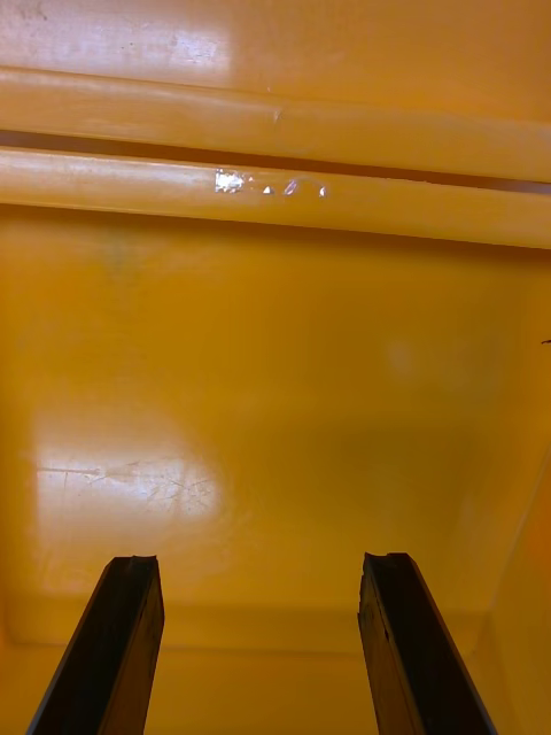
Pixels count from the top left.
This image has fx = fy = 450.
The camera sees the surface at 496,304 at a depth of 8.1 inches.
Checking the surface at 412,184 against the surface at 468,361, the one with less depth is the surface at 412,184.
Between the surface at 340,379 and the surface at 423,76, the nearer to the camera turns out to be the surface at 423,76.
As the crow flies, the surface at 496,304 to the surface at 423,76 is 4.0 inches.
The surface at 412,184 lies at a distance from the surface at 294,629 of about 10.5 inches.
